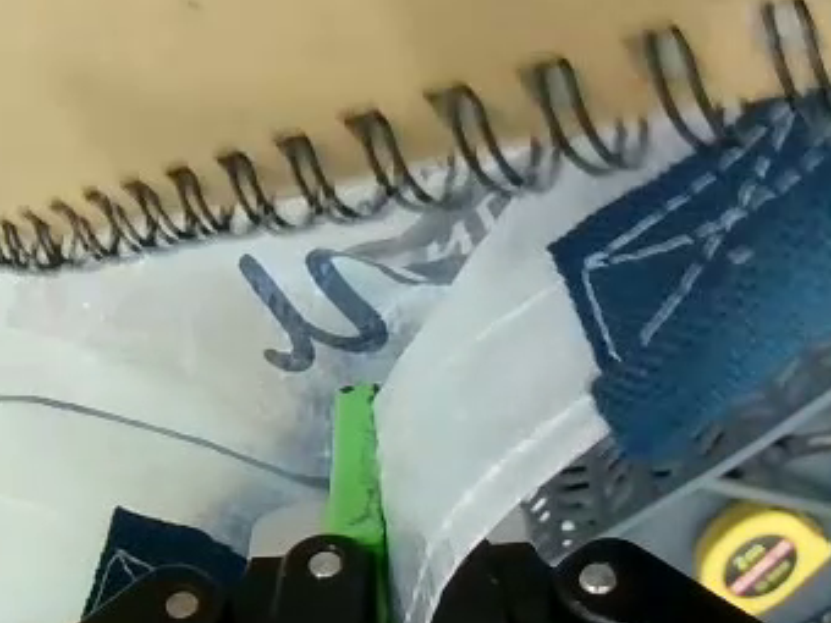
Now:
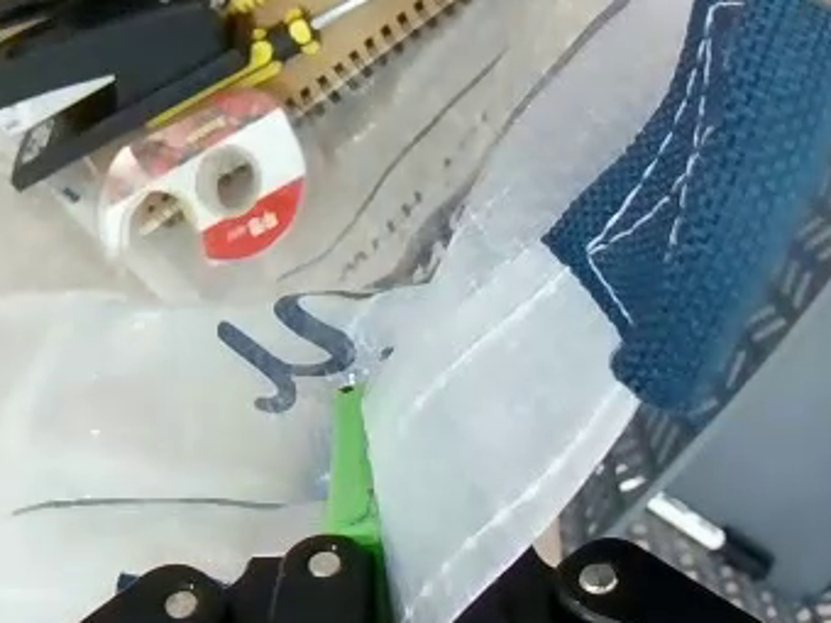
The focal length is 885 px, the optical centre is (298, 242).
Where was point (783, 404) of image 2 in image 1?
[719, 493]
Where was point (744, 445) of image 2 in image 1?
[669, 521]
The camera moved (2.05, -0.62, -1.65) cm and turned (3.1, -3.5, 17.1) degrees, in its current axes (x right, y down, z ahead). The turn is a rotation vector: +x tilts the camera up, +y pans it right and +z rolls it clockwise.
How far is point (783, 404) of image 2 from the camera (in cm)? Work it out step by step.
In image 1: (719, 493)
Lens distortion: too large to triangulate
Depth ≈ 38.0 cm
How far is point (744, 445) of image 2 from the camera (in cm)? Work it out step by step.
In image 1: (669, 521)
Lens distortion: too large to triangulate
Depth ≈ 39.0 cm
